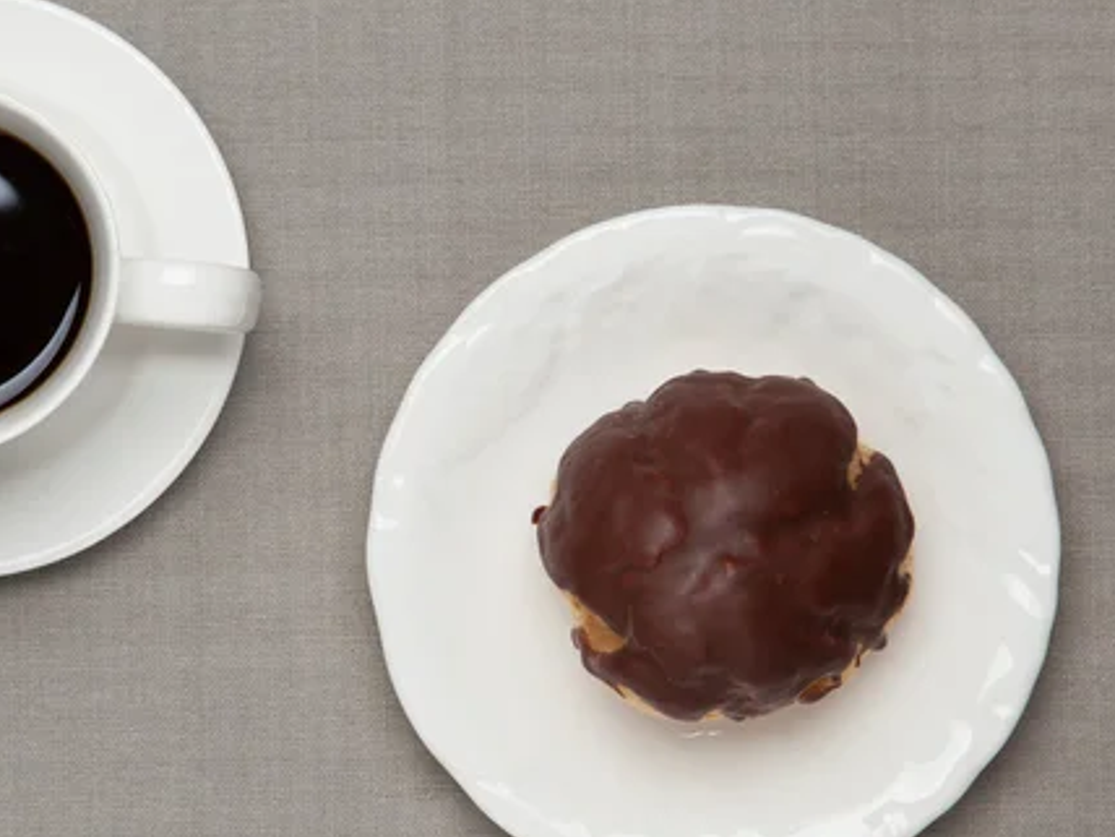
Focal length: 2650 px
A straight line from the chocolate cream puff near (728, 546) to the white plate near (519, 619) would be 7 cm long.
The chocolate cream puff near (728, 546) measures 9 cm across.
